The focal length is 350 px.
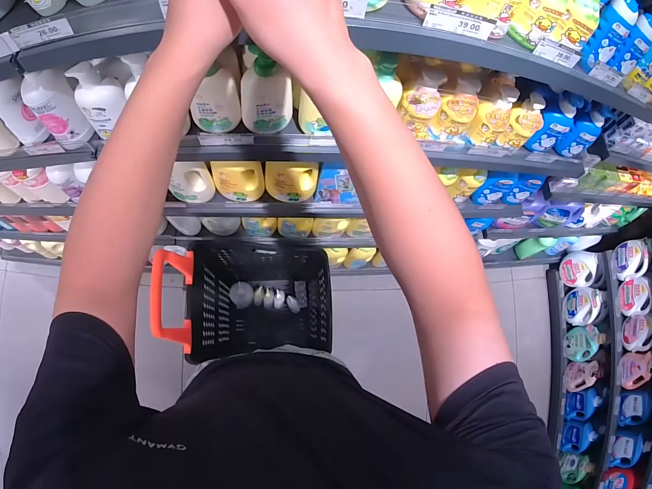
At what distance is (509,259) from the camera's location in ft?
6.08

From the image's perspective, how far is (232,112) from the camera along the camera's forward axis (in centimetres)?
55.5

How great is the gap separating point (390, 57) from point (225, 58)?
0.26 meters

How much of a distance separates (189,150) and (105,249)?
0.40m

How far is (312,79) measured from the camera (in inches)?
8.67

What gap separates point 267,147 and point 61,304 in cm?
46.1

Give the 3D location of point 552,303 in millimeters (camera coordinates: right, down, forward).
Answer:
(1545, 420, 1934)

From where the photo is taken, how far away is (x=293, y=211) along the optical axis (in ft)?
3.11

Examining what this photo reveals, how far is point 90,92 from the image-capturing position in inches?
16.84

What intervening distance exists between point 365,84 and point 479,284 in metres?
0.20

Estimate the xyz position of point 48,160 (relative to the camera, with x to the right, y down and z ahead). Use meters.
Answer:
(-0.616, -0.183, 0.575)

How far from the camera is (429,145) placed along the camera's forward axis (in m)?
0.64

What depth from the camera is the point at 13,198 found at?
29.56 inches

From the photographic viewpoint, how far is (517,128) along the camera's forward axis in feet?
2.03

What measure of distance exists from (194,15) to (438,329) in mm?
332

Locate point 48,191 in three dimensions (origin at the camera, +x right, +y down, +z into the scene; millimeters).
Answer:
(-828, -145, 783)

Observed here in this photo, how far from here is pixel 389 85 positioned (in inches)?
19.66
